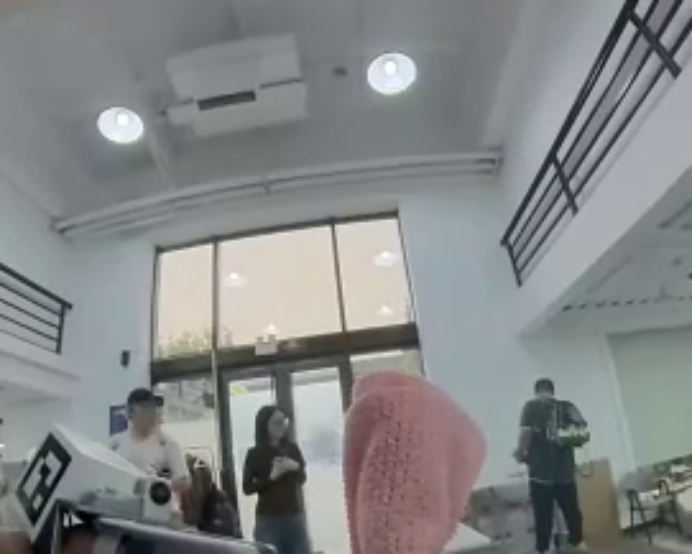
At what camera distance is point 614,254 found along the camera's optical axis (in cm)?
263.9

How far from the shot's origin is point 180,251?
226.28 inches

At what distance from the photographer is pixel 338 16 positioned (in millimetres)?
4261

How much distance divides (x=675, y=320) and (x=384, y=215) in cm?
453.0

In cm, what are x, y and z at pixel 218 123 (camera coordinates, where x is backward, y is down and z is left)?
(-488.5, -196.1, 160.8)

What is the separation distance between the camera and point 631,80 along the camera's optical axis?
2309mm

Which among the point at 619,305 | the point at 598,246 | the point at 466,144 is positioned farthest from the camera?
the point at 466,144

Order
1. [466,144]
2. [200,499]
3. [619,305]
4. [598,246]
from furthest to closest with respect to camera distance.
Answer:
[466,144], [619,305], [200,499], [598,246]

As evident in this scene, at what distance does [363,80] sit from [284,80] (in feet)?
3.438

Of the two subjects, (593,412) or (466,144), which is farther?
(466,144)

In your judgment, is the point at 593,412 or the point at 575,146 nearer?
the point at 575,146

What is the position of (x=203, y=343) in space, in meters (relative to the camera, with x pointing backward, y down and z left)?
(-5.035, 0.832, 1.926)

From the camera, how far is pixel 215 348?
4976 mm

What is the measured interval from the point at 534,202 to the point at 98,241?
6066 mm

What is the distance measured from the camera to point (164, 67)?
444.7 cm

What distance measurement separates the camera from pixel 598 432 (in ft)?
12.593

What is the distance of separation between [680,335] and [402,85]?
5.016 metres

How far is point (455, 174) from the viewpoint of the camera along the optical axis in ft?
17.607

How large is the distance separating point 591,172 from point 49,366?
6.260m

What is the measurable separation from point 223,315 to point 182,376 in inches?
38.53

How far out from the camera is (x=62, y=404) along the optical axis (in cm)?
449.5

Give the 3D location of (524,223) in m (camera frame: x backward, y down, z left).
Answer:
(-4.409, -0.712, -2.115)

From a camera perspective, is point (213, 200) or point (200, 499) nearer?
point (200, 499)
